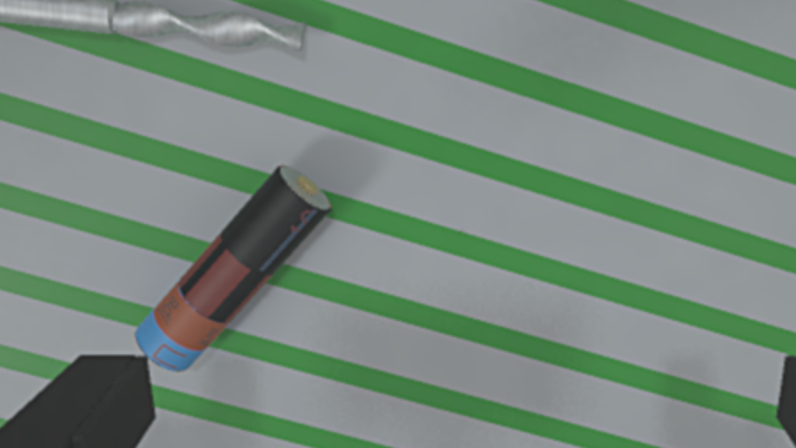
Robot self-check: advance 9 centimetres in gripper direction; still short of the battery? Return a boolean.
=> False
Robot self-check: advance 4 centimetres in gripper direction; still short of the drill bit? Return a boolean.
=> True
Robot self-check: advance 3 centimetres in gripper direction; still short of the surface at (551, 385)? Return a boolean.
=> True
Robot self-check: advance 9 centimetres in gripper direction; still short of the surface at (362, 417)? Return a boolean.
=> False
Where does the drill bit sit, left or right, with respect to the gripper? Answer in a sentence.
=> Relative to the end effector, the drill bit falls on the left.
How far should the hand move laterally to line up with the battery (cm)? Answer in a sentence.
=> The left/right displacement of the battery relative to the tool tip is 4.9 centimetres left.
